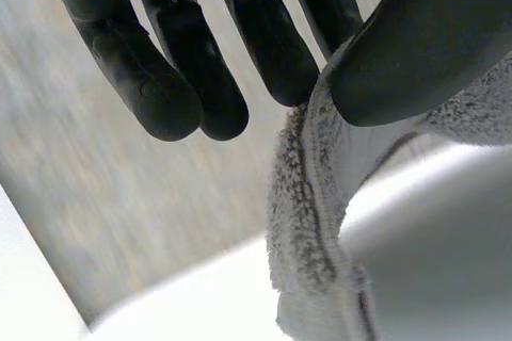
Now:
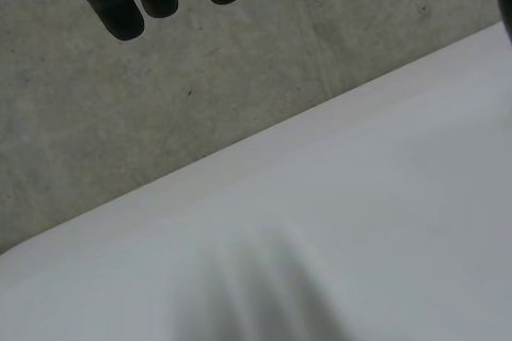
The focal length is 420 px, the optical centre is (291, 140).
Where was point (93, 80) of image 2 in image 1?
[188, 147]
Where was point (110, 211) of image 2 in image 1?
[204, 278]
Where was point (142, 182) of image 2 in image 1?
[232, 246]
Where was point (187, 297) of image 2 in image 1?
out of view
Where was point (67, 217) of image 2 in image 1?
[161, 280]
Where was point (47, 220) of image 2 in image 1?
[142, 282]
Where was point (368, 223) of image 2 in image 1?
out of view
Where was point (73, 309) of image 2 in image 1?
out of view
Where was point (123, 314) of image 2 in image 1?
out of view
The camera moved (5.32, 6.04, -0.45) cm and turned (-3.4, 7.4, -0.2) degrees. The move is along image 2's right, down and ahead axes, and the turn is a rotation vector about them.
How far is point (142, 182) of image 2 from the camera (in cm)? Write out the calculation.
Match in image 1: (232, 246)
Lens distortion: small
Without the rotation = (232, 246) rotated by (3.4, -7.4, 0.2) degrees = (176, 222)
Disparity in y = 222 - 182 = 40 px
Pixels from centre = 222 - 140 = 82 px
Depth = (focal length * move down - pixels from centre * move ahead) / disparity = (420 * 6.04 - 82 * (-0.45)) / 40 = (2536.8 - (-36.9)) / 40 = 2573.7 / 40 = 64.3 cm
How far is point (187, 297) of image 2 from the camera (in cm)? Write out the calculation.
Match in image 1: out of view, so can't triangulate
Estimated depth ~ 29.7 cm
